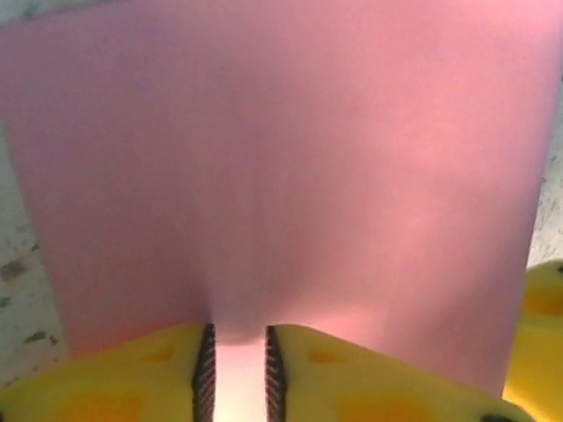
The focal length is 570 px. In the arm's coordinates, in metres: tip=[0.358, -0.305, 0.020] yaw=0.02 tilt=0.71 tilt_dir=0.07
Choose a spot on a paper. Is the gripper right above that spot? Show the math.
Paper: at (277, 128)
Going straight down, the gripper lands at: (239, 348)
Error right in the image ≈ 0.007 m
Error up in the image ≈ 0.038 m
Image right, in the arm's axes = (cos(yaw), sin(yaw)) = (cos(0.02), sin(0.02)) = (1.000, 0.020)
Image up, in the arm's axes = (-sin(yaw), cos(yaw)) = (-0.020, 1.000)
Move = error right × image right + error up × image up = 0.007 × (1.000, 0.020) + 0.038 × (-0.020, 1.000) = (0.006, 0.038) m
Target = tip + move = (0.358, -0.305) + (0.006, 0.038) = (0.364, -0.267) m
Length of the move = √(0.006² + 0.038²) = 0.038 m
Lined up (within 0.02 m)? 0.038 ≥ 0.02, so no
